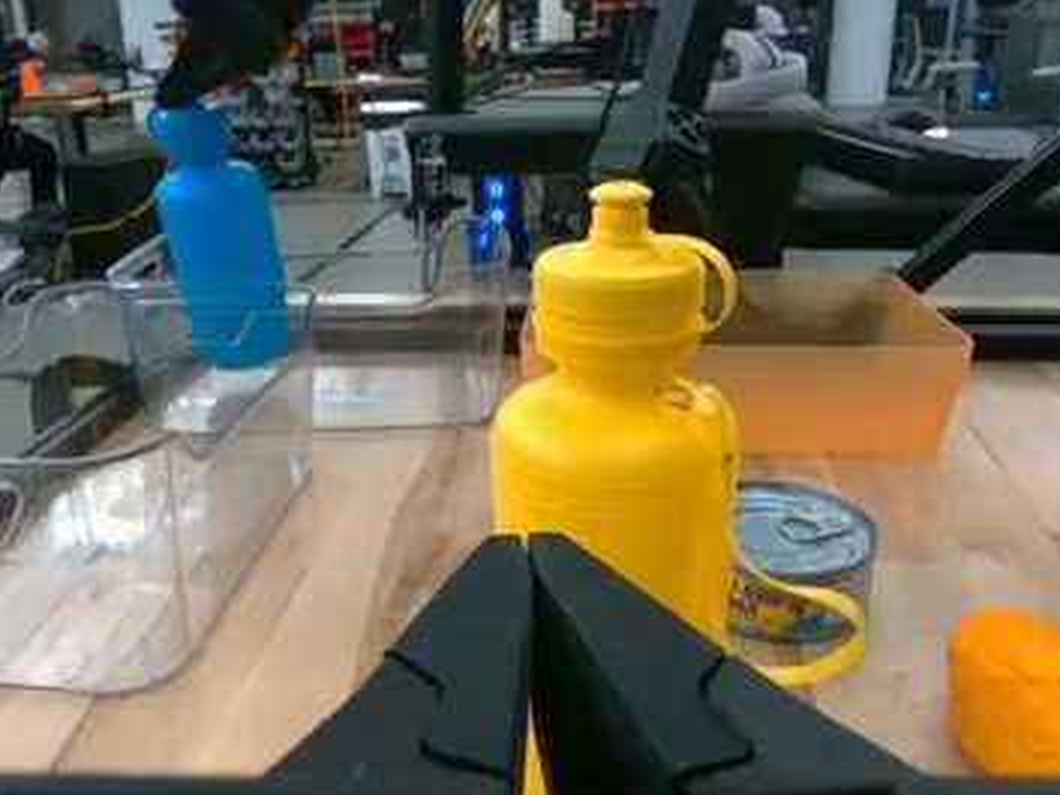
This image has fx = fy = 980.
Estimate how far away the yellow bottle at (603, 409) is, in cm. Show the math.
Real size ~ 6.4 cm
Opposite edges: (504, 405), (731, 416)
Size in the image = sqrt((731 - 504)**2 + (416 - 405)**2) = 227 px
Depth = focal length * real size / size in the image = 980 * 6.4 / 227 = 27.6 cm
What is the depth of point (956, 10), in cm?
424.9
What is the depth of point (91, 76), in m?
4.728
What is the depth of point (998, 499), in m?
0.507
